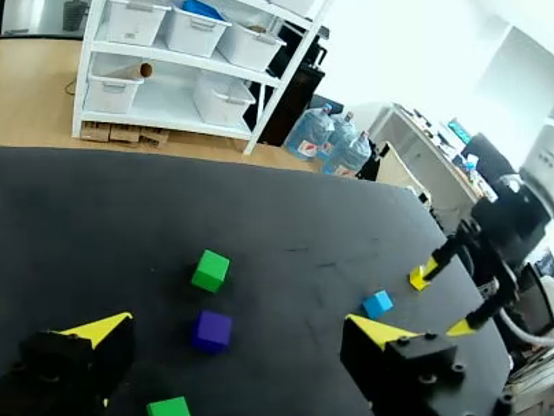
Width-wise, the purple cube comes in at 1.3 in.
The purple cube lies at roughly 10.0 in from the camera.
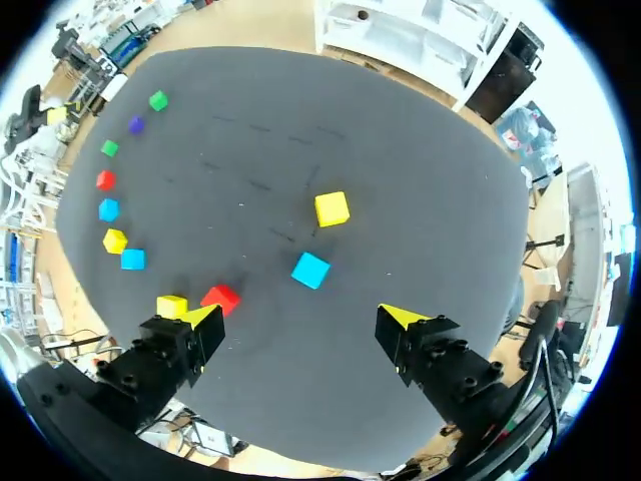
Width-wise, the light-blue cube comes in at 1.3 in.
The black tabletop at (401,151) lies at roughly 10.6 in from the camera.
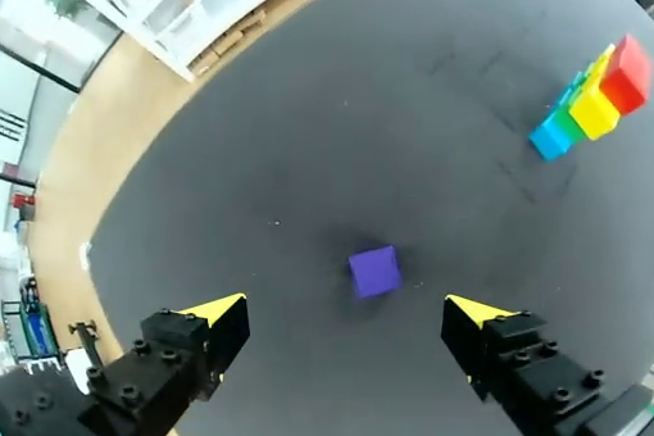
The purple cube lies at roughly 7.0 in from the camera.
